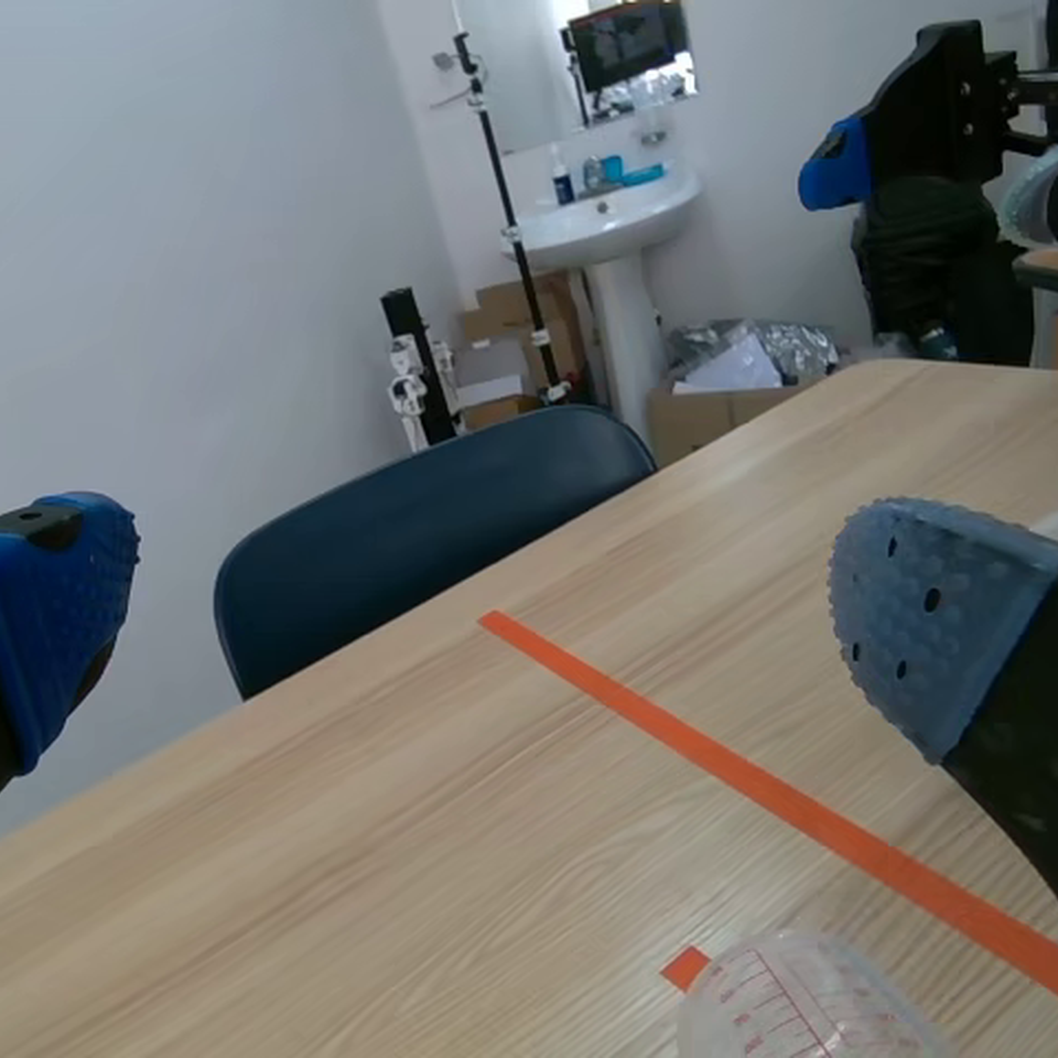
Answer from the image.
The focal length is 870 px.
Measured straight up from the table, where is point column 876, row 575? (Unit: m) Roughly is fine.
It's 0.28 m up.
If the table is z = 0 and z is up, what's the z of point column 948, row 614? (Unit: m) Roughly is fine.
Its height is 0.28 m.
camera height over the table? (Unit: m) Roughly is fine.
It's 0.35 m up.
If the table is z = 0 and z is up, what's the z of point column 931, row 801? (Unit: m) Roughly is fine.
Its height is 0.00 m.
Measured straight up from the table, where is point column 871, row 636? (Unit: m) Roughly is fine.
Its height is 0.28 m.
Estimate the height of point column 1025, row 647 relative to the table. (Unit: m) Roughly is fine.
It's 0.28 m up.
